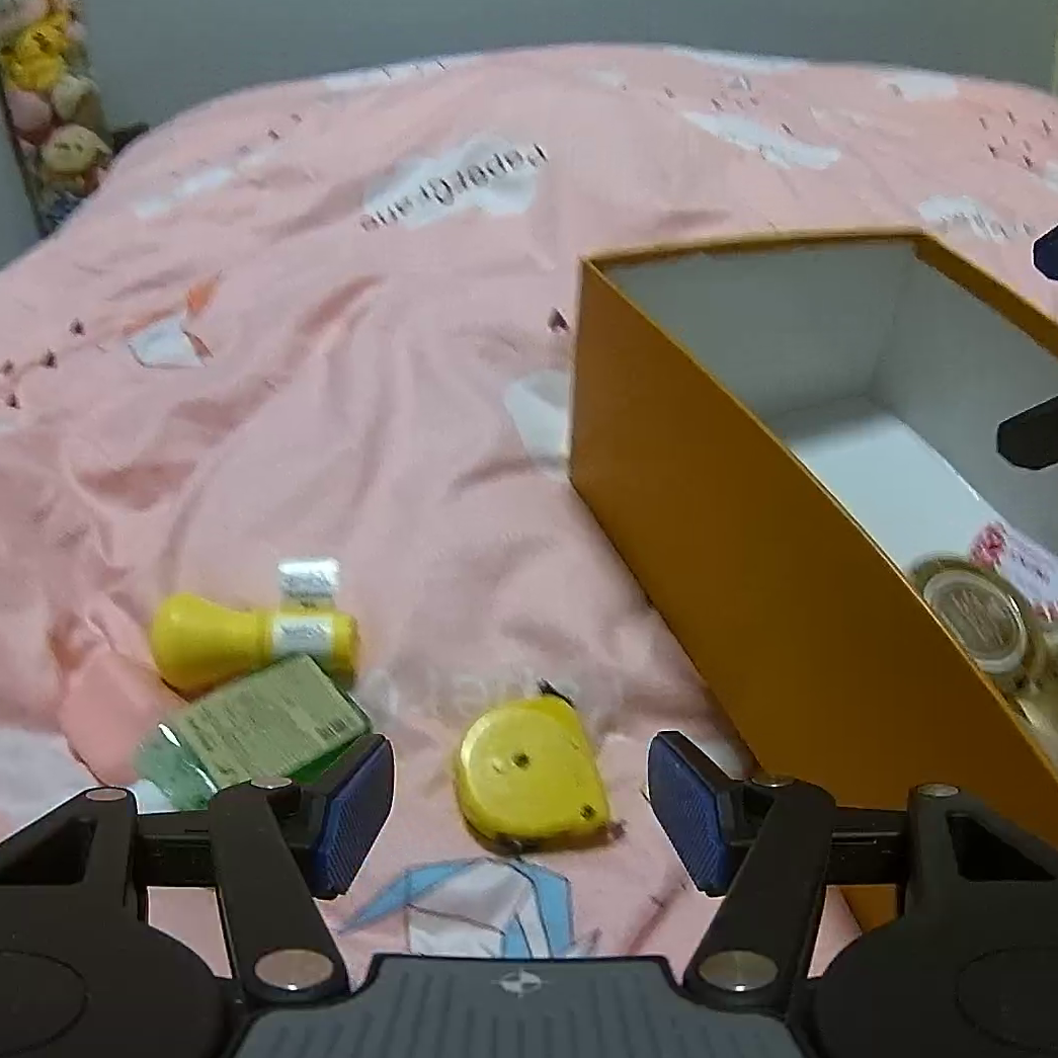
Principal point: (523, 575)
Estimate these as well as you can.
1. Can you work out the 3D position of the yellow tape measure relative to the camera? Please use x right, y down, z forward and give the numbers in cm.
(0.6, 7.1, 25.4)
